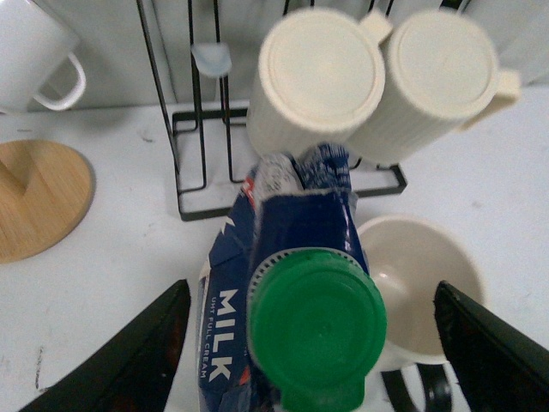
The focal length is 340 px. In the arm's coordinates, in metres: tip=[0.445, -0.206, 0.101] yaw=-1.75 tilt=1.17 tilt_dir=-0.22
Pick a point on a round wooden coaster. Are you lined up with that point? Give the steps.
Round wooden coaster: pixel (39, 196)
Spot straight below the gripper: (304, 283)
Error right in the picture ≈ -0.194 m
Error up in the picture ≈ 0.140 m
Picture right, in the arm's axes = (cos(yaw), sin(yaw)) = (cos(-1.75), sin(-1.75)) = (-0.178, -0.984)
Picture up, in the arm's axes = (-sin(yaw), cos(yaw)) = (0.984, -0.178)
Move = error right · picture right + error up · picture up = -0.194 · (-0.178, -0.984) + 0.140 · (0.984, -0.178) = (0.172, 0.166) m
Target = tip + move = (0.445, -0.206) + (0.172, 0.166) = (0.617, -0.040) m
Distance to move = √(0.172² + 0.166²) = 0.239 m
Lined up (within 0.02 m)? 0.239 ≥ 0.02, so no
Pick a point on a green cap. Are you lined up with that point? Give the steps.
Green cap: pixel (318, 321)
Spot straight below the gripper: (304, 283)
Error right in the picture ≈ -0.002 m
Error up in the picture ≈ -0.021 m
Picture right, in the arm's axes = (cos(yaw), sin(yaw)) = (cos(-1.75), sin(-1.75)) = (-0.178, -0.984)
Picture up, in the arm's axes = (-sin(yaw), cos(yaw)) = (0.984, -0.178)
Move = error right · picture right + error up · picture up = -0.002 · (-0.178, -0.984) + (-0.021) · (0.984, -0.178) = (-0.020, 0.006) m
Target = tip + move = (0.445, -0.206) + (-0.020, 0.006) = (0.425, -0.200) m
Distance to move = √((-0.020)² + 0.006²) = 0.021 m
Lined up (within 0.02 m)? 0.021 ≥ 0.02, so no
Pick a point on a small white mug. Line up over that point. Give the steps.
Small white mug: pixel (30, 51)
Spot straight below the gripper: (304, 283)
Error right in the picture ≈ -0.155 m
Error up in the picture ≈ 0.157 m
Picture right, in the arm's axes = (cos(yaw), sin(yaw)) = (cos(-1.75), sin(-1.75)) = (-0.178, -0.984)
Picture up, in the arm's axes = (-sin(yaw), cos(yaw)) = (0.984, -0.178)
Move = error right · picture right + error up · picture up = -0.155 · (-0.178, -0.984) + 0.157 · (0.984, -0.178) = (0.182, 0.125) m
Target = tip + move = (0.445, -0.206) + (0.182, 0.125) = (0.627, -0.081) m
Distance to move = √(0.182² + 0.125²) = 0.221 m
Lined up already (within 0.02 m)? 0.221 ≥ 0.02, so no
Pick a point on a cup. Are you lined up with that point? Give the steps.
Cup: pixel (419, 270)
Spot straight below the gripper: (304, 283)
Error right in the picture ≈ 0.117 m
Error up in the picture ≈ 0.077 m
Picture right, in the arm's axes = (cos(yaw), sin(yaw)) = (cos(-1.75), sin(-1.75)) = (-0.178, -0.984)
Picture up, in the arm's axes = (-sin(yaw), cos(yaw)) = (0.984, -0.178)
Move = error right · picture right + error up · picture up = 0.117 · (-0.178, -0.984) + 0.077 · (0.984, -0.178) = (0.055, -0.129) m
Target = tip + move = (0.445, -0.206) + (0.055, -0.129) = (0.500, -0.335) m
Distance to move = √(0.055² + (-0.129)²) = 0.140 m
Lined up (within 0.02 m)? 0.140 ≥ 0.02, so no
